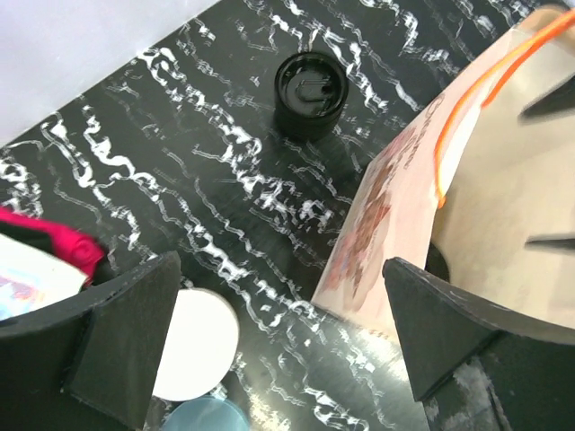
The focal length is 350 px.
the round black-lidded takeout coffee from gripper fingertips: 34.0 centimetres
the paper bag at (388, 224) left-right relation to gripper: right
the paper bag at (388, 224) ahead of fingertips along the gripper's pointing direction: 8.3 centimetres
